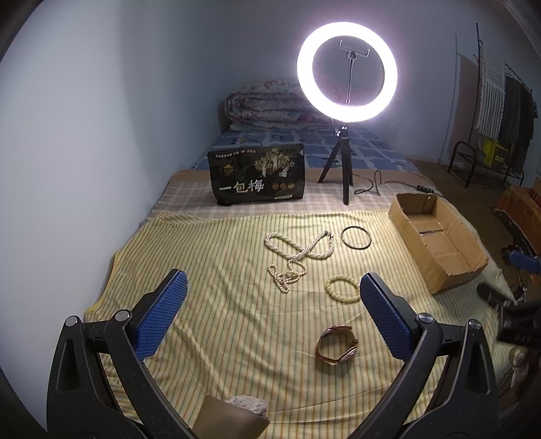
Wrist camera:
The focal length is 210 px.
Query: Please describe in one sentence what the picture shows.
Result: The picture shows a room in which a striped cloth covers a surface holding several pieces of looped jewellery, an open cardboard box, a black printed package and a lit lamp on a tripod, with two dark gripper arms in the foreground.
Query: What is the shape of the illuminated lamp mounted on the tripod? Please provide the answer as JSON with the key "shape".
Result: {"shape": "ring"}
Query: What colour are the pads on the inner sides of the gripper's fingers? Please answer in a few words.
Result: The pads are blue.
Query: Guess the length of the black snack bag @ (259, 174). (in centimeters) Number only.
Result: 23.7
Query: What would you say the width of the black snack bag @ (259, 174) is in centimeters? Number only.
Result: 14.4
